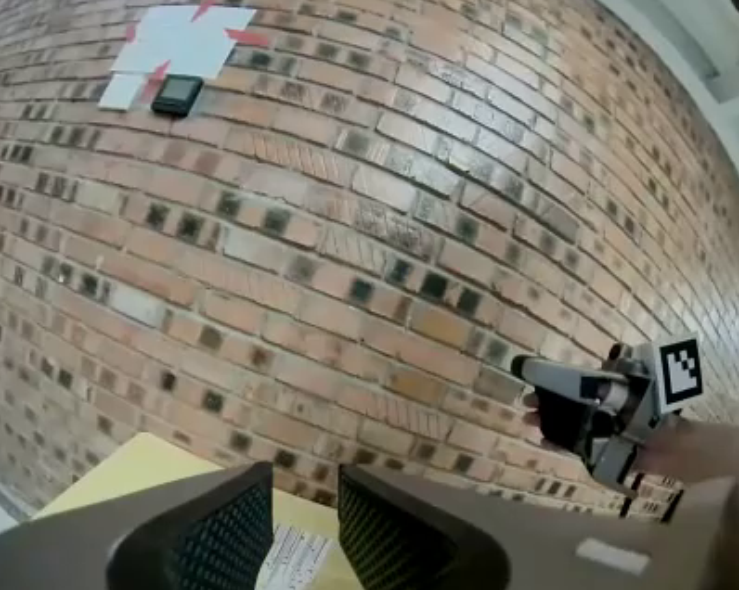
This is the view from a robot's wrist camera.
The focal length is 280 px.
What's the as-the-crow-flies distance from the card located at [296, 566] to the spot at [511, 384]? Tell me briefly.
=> The distance from the card located at [296, 566] to the spot at [511, 384] is 52 cm.
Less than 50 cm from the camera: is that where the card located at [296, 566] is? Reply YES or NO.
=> YES.
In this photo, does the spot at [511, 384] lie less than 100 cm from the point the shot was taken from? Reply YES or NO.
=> YES.
